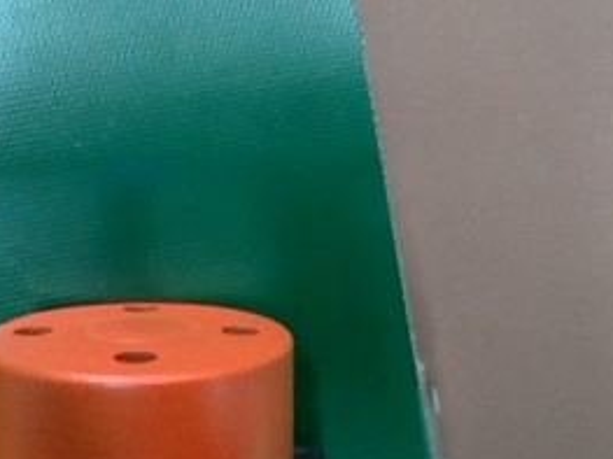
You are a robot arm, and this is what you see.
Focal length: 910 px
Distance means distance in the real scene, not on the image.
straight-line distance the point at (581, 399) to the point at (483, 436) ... 2.8 cm
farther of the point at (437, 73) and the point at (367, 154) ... the point at (437, 73)
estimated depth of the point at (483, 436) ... 24.4 cm
